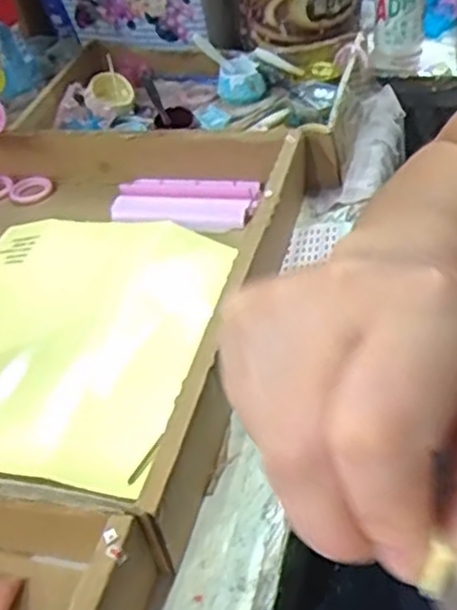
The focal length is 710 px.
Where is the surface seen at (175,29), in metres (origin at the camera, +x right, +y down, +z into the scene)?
(-0.053, -0.274, 0.719)

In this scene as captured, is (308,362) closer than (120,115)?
Yes

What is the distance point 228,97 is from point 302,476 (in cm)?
61.1

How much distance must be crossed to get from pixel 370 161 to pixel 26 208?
0.30 m

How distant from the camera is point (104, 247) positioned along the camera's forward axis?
51.2 centimetres

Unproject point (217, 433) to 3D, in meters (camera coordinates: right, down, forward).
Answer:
(-0.006, 0.072, 0.397)

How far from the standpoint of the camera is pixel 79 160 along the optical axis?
61.5cm

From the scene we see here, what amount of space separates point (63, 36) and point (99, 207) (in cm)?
24.9

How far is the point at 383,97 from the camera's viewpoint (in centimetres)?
67.7

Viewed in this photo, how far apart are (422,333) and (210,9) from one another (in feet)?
2.10

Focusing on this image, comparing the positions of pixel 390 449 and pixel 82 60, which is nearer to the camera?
pixel 390 449

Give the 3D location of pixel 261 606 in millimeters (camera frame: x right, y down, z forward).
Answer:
(16, 143, 333)

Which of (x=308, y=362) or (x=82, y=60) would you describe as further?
(x=82, y=60)

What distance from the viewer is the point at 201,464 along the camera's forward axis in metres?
0.38

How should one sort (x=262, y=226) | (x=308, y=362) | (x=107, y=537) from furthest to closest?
(x=262, y=226) → (x=107, y=537) → (x=308, y=362)

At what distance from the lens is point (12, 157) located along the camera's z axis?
2.077 feet

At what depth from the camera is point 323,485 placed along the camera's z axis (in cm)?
14.8

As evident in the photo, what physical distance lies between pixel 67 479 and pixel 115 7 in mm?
516

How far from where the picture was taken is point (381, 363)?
5.73 inches

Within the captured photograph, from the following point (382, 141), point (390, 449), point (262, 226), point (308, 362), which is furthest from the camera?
point (382, 141)

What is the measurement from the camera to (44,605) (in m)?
0.34

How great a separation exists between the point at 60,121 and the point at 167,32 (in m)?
0.15

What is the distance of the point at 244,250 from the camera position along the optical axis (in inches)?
17.50
